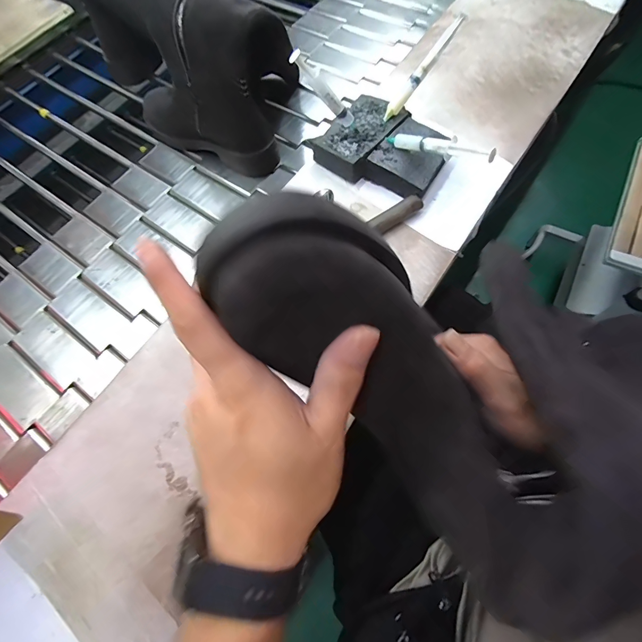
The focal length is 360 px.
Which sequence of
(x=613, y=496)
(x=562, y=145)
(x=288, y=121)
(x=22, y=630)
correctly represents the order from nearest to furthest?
1. (x=613, y=496)
2. (x=22, y=630)
3. (x=288, y=121)
4. (x=562, y=145)

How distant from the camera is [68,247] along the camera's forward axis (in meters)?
0.558

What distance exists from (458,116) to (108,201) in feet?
1.862

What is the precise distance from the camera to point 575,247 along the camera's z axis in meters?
1.156

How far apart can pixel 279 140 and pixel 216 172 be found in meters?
0.122

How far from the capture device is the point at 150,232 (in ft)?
1.835

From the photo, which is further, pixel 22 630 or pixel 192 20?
pixel 192 20

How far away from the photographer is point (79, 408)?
0.456 meters

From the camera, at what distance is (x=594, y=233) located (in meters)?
1.019

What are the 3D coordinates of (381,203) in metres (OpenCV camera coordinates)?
(0.082, -0.158, 0.482)

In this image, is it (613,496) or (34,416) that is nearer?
(613,496)

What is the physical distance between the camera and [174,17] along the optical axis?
0.441m

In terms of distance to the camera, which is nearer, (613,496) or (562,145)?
(613,496)

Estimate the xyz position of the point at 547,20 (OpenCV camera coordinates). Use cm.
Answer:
(37.5, -49.8, 59.1)

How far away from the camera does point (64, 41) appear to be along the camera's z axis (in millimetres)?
775

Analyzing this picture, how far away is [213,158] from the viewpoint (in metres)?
0.610

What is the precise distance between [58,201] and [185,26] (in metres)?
0.352

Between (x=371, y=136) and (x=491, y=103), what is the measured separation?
201 millimetres

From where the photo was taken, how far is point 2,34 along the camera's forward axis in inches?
28.53

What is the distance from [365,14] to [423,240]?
613 millimetres

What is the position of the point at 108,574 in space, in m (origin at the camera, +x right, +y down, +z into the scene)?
(-0.199, 0.237, 0.334)

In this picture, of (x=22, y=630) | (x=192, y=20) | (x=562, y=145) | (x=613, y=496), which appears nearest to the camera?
(x=613, y=496)

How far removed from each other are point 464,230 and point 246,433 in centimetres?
40.2
